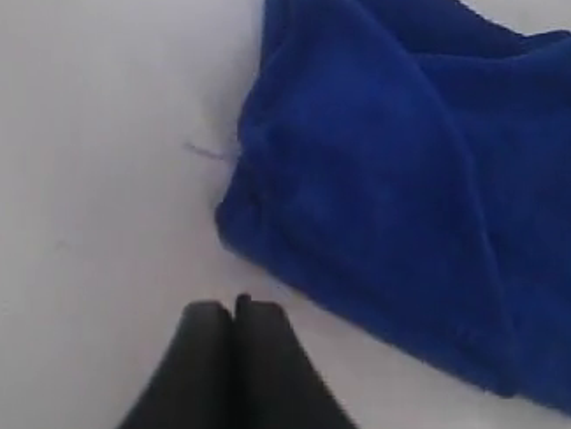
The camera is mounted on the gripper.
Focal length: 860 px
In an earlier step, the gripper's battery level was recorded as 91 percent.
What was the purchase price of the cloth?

The price of the cloth cannot be determined from the photo.

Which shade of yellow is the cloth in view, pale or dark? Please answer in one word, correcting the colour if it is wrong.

Blue

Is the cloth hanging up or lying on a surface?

Lying on a surface

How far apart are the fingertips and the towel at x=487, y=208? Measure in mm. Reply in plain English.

233 mm away.

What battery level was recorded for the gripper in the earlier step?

91 percent

